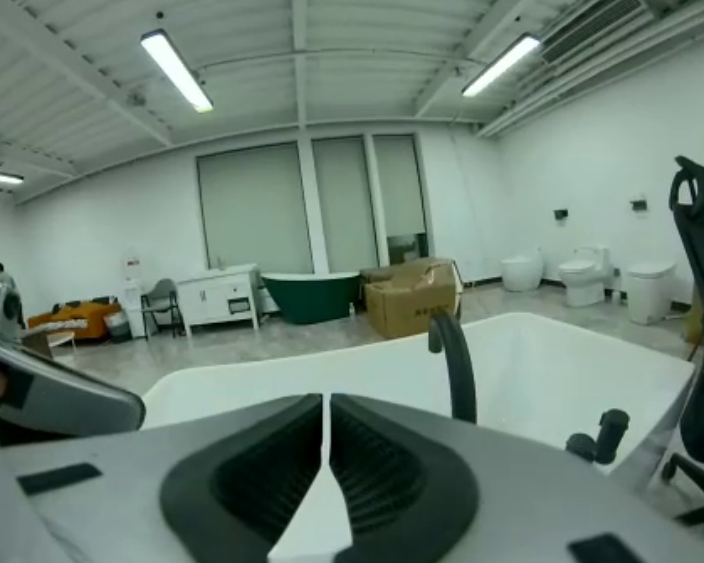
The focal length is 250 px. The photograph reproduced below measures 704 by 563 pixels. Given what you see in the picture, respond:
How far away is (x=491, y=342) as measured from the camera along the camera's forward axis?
0.98 metres

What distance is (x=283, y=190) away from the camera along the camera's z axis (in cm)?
348.3

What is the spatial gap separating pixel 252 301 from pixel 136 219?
229.6cm

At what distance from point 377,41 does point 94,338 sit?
17.210 ft

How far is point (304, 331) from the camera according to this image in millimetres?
2844

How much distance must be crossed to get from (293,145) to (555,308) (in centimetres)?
405.3

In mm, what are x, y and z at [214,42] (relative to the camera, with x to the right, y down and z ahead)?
(-1186, -2148, 1527)

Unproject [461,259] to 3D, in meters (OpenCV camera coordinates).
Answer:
(1.746, -0.335, 3.925)

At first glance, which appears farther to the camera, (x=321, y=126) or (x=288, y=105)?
(x=321, y=126)

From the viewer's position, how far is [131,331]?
112.08 inches

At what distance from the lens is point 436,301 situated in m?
2.39

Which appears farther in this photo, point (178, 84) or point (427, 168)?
point (427, 168)

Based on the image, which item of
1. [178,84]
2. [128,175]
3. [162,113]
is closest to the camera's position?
[178,84]

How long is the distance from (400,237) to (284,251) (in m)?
1.79

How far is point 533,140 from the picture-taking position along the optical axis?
3057 mm

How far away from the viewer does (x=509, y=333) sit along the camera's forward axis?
3.245ft

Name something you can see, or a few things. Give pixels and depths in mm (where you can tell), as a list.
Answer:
- knob (607,432)
- spout (454,362): 242 mm

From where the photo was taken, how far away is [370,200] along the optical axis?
3.76 m
